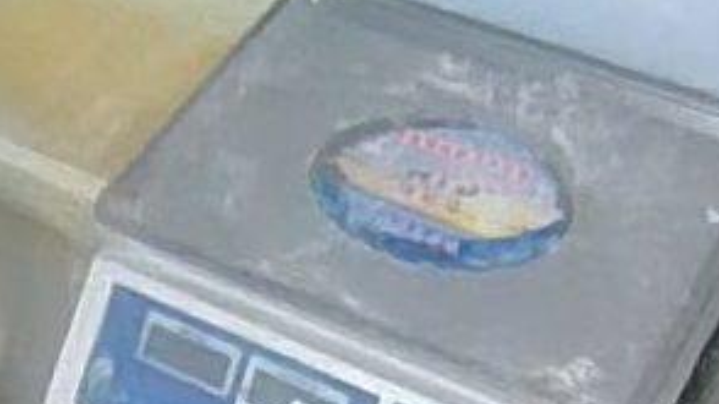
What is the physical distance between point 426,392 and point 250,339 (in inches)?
4.19

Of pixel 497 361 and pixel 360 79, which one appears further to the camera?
pixel 360 79

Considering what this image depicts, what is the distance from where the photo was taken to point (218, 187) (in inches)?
31.70

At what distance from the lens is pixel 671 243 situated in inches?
29.35

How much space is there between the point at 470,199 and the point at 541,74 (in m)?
0.103

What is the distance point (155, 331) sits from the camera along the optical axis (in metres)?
0.786

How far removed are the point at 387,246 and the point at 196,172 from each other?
124 millimetres

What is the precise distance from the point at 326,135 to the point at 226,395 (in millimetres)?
162

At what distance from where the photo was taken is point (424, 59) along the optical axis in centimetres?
85.8

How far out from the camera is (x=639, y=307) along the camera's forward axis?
709 millimetres

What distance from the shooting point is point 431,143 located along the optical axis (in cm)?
81.7

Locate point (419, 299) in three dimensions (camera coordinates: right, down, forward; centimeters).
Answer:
(3.1, 5.1, 73.6)

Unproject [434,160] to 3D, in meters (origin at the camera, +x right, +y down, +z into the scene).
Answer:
(0.043, -0.024, 0.809)

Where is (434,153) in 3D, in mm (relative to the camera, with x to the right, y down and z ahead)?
(43, -28, 812)

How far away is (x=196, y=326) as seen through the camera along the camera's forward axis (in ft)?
2.548

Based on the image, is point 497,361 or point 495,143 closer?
point 497,361

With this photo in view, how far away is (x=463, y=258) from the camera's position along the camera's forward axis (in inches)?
29.81

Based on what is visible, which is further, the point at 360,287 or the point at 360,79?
the point at 360,79

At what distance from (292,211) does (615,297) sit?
0.188m

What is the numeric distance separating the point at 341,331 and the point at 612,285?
14.5 cm

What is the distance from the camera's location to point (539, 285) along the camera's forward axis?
0.730m
